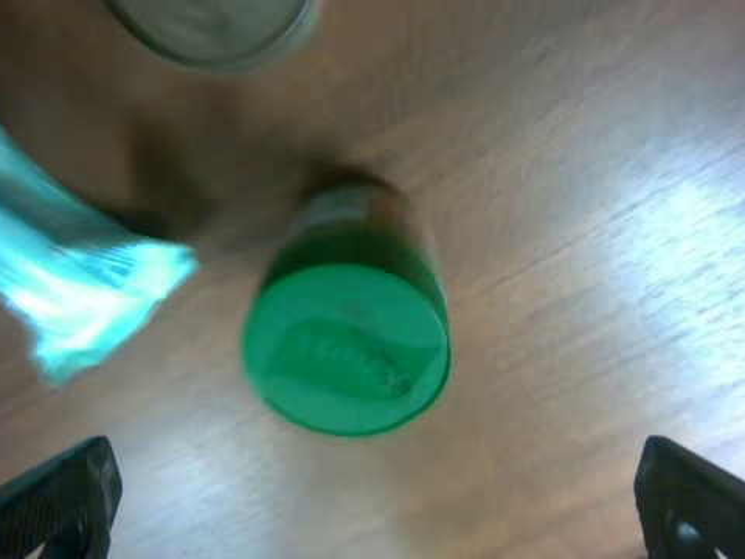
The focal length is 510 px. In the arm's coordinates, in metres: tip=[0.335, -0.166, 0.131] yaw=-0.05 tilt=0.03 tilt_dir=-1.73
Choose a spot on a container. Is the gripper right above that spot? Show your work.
Container: pixel (348, 331)
Going straight down, the gripper lands at: (381, 311)
Gap right in the image: about -0.010 m
Gap up in the image: about -0.006 m
Image right, in the arm's axes = (cos(yaw), sin(yaw)) = (cos(-0.05), sin(-0.05)) = (0.999, -0.050)
Image up, in the arm's axes = (-sin(yaw), cos(yaw)) = (0.050, 0.999)
Move = gap right * image right + gap up * image up = -0.010 * (0.999, -0.050) + (-0.006) * (0.050, 0.999) = (-0.010, -0.005) m
New position = tip + move = (0.335, -0.166) + (-0.010, -0.005) = (0.325, -0.171) m
Length of the move = sqrt((-0.010)^2 + (-0.005)^2) = 0.011 m
Lined up (within 0.02 m)? 0.011 < 0.02, so yes
